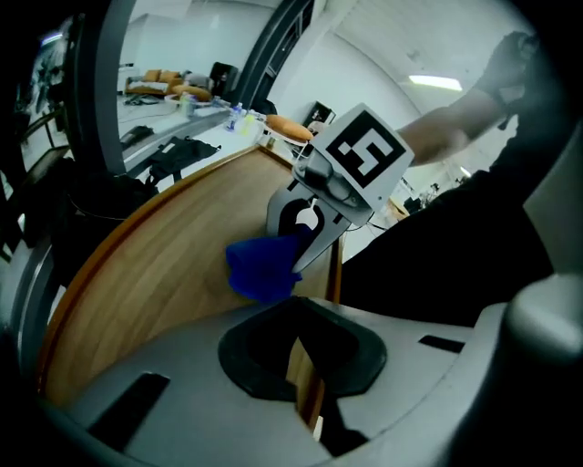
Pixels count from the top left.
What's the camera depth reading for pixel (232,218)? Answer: 19.4 centimeters.
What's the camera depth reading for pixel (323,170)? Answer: 12.1 centimeters.
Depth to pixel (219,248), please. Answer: 16.1 centimeters.
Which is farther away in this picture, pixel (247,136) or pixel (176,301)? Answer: Pixel (247,136).
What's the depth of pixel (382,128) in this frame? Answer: 8.8 centimeters.
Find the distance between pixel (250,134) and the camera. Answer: 111.7 centimeters.
